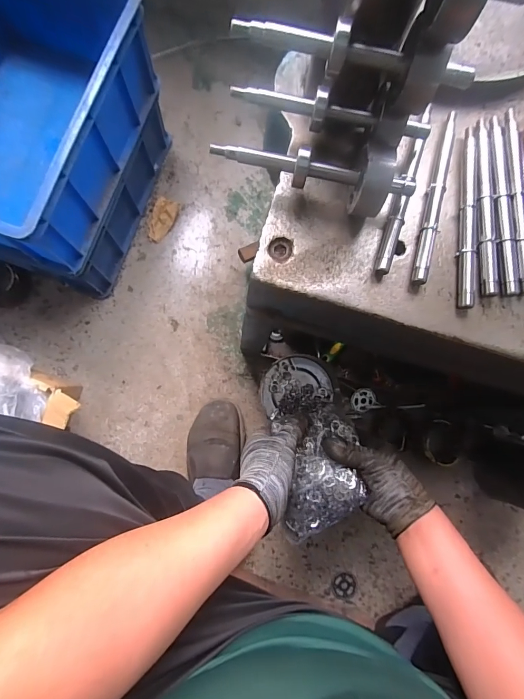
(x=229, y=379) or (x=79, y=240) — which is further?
(x=229, y=379)

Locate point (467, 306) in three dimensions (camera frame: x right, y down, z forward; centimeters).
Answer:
(17.1, -3.6, 30.0)

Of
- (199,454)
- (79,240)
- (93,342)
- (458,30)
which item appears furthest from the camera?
(93,342)

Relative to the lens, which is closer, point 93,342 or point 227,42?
point 93,342

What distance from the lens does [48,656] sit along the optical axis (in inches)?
8.41

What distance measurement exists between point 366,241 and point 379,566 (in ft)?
2.161

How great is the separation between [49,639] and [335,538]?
57.8 cm

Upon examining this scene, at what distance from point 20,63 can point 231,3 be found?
1.634 ft

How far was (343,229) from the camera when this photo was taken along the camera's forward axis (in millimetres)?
313

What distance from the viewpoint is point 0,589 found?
26.2cm

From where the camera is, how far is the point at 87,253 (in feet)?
1.939

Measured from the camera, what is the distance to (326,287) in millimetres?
302

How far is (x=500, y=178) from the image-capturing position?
31.5cm

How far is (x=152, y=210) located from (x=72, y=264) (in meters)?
0.244

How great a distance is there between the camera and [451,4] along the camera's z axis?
0.184m

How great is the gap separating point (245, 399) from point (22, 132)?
614mm

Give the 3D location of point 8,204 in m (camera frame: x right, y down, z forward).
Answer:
(-0.421, -0.241, 0.596)

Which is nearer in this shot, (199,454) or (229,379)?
(199,454)

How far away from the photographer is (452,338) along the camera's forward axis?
306 mm

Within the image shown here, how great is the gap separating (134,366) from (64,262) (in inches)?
9.40

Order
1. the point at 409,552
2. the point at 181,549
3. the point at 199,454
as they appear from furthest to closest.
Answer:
the point at 199,454 > the point at 409,552 > the point at 181,549

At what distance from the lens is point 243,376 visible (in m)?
0.729

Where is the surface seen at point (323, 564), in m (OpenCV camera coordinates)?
(0.118, 0.412, 0.690)
